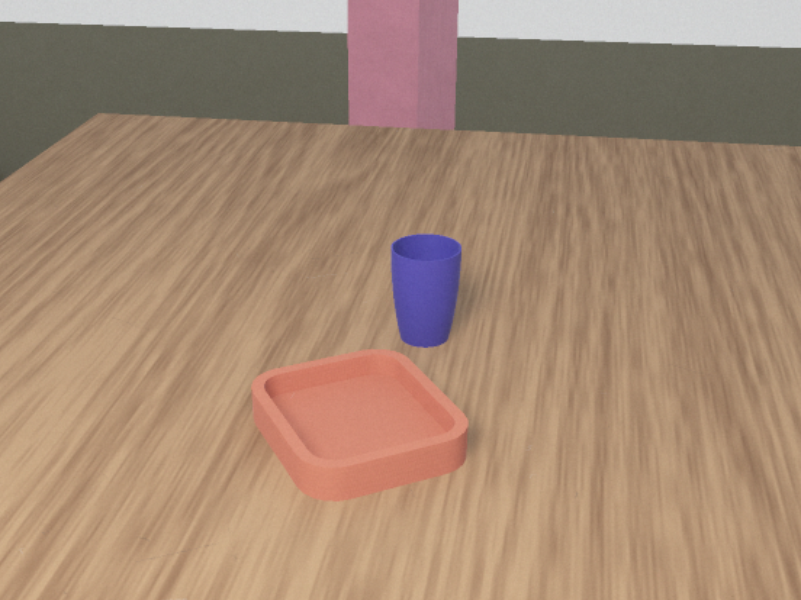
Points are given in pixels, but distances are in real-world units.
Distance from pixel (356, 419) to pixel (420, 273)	12.3 cm
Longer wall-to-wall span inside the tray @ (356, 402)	10.6 cm
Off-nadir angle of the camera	64 deg
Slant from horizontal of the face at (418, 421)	0 deg
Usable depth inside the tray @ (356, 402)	1.5 cm
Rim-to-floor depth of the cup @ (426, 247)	6.1 cm
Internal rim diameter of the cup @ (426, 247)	4.6 cm
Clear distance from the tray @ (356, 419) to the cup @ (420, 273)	4.7 cm
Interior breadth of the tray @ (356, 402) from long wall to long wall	9.1 cm
